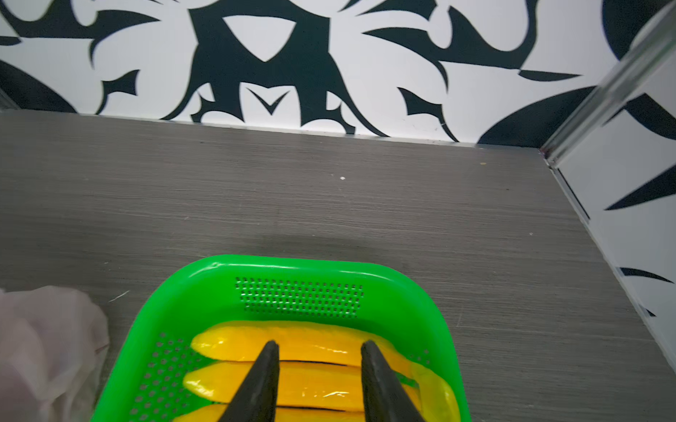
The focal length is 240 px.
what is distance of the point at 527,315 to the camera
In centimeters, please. 33.0
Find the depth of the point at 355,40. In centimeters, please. 41.2
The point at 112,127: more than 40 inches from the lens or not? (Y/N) N
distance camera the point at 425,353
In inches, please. 8.5
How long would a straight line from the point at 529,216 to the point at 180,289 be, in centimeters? 50.9
